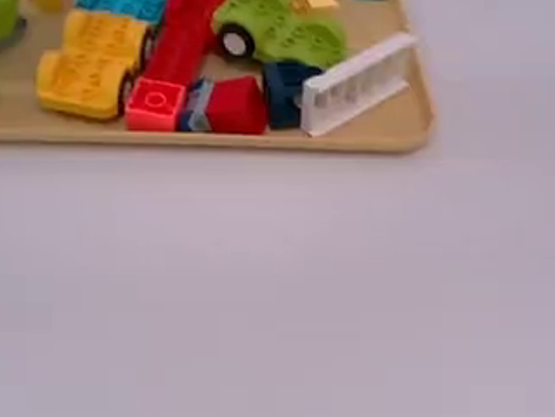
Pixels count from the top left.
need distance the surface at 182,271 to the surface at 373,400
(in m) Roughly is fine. 0.13 metres
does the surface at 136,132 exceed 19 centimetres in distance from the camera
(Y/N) Y
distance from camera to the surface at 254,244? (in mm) 403 millimetres
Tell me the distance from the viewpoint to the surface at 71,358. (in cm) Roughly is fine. 34 centimetres
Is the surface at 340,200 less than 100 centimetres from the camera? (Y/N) Y
